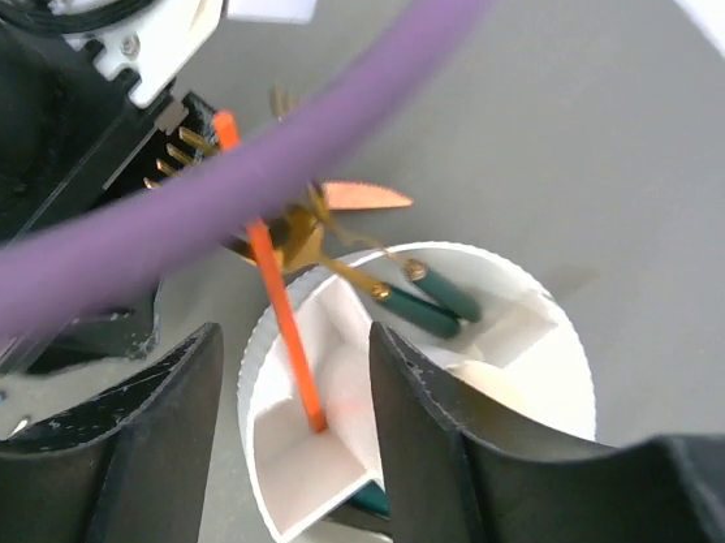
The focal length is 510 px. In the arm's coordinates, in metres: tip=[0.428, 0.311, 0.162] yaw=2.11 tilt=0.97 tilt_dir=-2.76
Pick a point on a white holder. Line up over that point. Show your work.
White holder: at (543, 339)
Where the gripper would land: (243, 319)
Offset right in the image ≈ 0.121 m
Offset up in the image ≈ -0.006 m
Image right, in the arm's axes = (cos(yaw), sin(yaw)) = (cos(2.11), sin(2.11)) = (-0.513, 0.858)
Image up, in the arm's axes = (-sin(yaw), cos(yaw)) = (-0.858, -0.513)
Move = offset right × image right + offset up × image up = 0.121 × (-0.513, 0.858) + (-0.006) × (-0.858, -0.513) = (-0.057, 0.107) m
New position = tip + move = (0.428, 0.311) + (-0.057, 0.107) = (0.371, 0.418) m
Distance to move = √((-0.057)² + 0.107²) = 0.121 m
Lined up already (within 0.02 m)? 0.121 ≥ 0.02, so no
